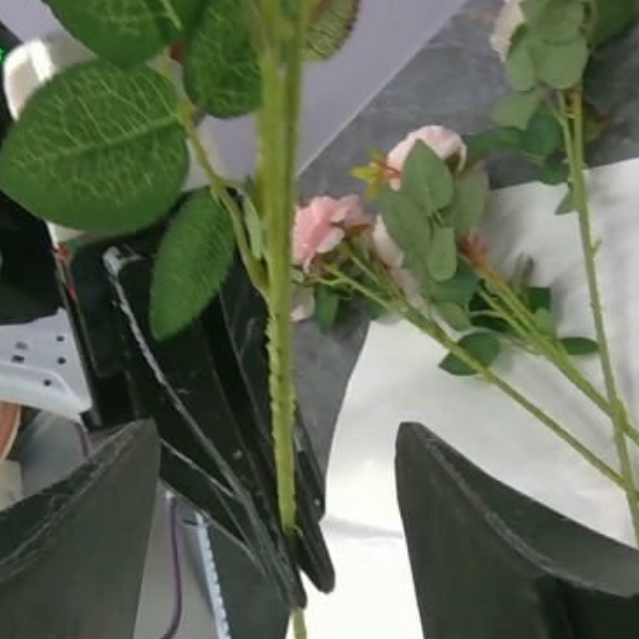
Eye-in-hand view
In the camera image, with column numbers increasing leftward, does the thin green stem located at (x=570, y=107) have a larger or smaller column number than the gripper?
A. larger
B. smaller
B.
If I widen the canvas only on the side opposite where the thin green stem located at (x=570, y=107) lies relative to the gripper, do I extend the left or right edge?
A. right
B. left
B.
